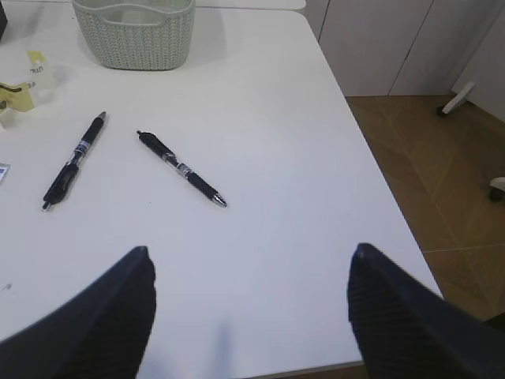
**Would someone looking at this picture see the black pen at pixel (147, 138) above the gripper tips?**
Yes

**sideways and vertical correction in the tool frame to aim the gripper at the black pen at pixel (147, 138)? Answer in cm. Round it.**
Left by 11 cm, down by 8 cm

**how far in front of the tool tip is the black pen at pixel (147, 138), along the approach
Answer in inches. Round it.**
Approx. 13 in

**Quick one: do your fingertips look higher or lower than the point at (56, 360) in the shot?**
Higher

